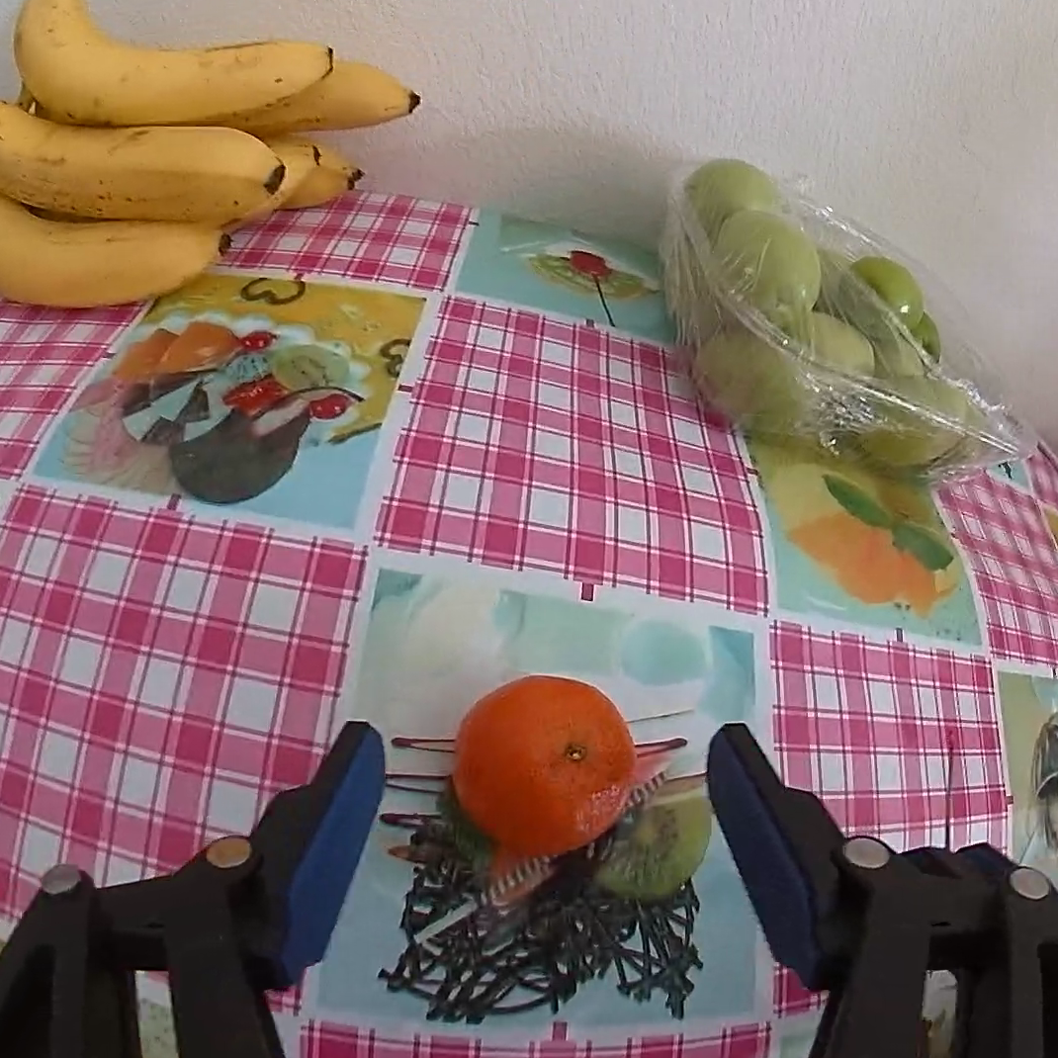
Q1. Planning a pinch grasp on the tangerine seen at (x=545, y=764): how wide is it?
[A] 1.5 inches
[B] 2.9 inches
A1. A

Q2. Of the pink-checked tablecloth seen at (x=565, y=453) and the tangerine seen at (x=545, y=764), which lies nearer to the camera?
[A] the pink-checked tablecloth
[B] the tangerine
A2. B

